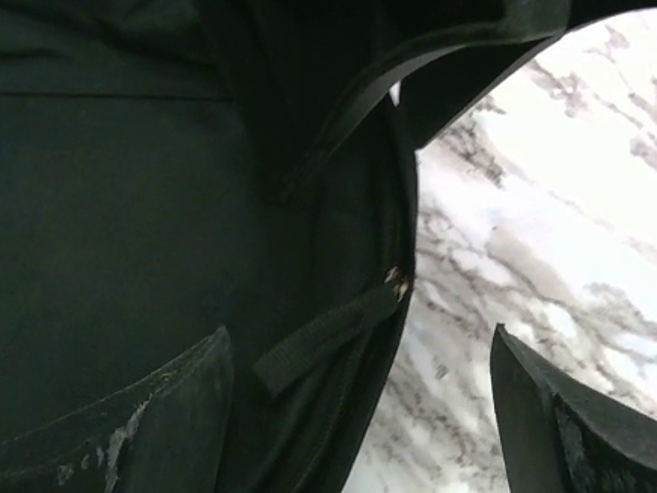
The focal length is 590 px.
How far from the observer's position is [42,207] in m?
0.196

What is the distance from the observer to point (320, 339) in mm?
158

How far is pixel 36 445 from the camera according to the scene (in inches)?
3.36

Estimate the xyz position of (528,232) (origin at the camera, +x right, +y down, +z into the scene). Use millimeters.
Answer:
(108, -7, 313)

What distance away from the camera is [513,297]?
291 millimetres

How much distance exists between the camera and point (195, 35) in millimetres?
225

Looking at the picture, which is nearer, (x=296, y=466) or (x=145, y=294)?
(x=296, y=466)

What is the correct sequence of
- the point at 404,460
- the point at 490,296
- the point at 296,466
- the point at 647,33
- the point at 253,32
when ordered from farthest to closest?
the point at 647,33 → the point at 490,296 → the point at 404,460 → the point at 253,32 → the point at 296,466

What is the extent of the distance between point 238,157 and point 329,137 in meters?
0.059

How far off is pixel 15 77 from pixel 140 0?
0.052 m

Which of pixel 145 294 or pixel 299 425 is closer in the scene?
pixel 299 425

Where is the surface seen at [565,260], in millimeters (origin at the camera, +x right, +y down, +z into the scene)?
(128, 7, 308)

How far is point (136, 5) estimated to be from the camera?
0.226m

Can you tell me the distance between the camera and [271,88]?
176 millimetres

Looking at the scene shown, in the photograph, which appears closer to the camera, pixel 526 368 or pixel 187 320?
pixel 526 368

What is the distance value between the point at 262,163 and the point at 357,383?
77 mm

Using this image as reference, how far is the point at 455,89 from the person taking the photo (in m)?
0.227

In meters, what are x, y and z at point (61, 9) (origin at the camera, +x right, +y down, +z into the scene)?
(-0.093, -0.083, 0.219)

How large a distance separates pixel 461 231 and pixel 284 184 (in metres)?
0.143

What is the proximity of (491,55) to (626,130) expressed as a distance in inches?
7.98

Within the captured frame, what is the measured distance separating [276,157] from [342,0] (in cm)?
5.8

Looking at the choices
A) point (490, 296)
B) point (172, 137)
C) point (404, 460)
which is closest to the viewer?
point (172, 137)

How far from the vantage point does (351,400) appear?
6.25 inches
